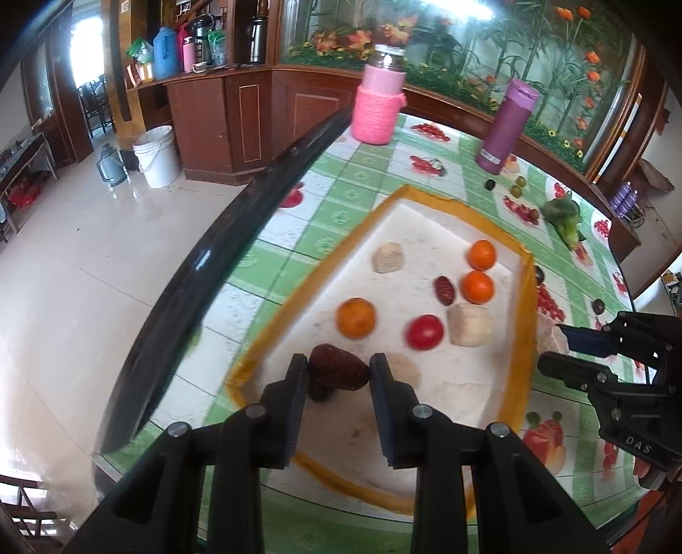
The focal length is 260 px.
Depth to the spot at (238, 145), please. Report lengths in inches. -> Close to 48.1in.
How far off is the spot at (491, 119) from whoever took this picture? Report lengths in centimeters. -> 86.9cm, roughly.
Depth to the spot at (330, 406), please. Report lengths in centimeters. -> Its depth is about 17.8cm.
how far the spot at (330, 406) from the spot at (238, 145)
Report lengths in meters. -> approx 1.487m
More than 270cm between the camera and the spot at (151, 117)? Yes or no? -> no
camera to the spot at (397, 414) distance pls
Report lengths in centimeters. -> 7.7cm.
